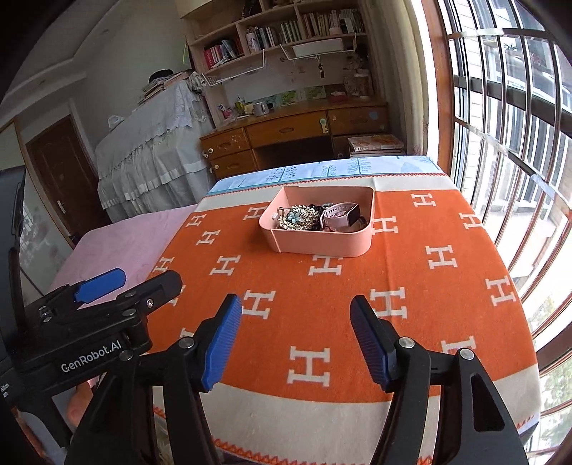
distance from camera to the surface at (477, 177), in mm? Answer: 600
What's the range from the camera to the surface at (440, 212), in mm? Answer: 336
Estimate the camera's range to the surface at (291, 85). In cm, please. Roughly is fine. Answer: 137
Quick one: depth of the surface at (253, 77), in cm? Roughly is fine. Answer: 133
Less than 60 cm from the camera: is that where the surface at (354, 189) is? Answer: yes
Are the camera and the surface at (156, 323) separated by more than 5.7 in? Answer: yes
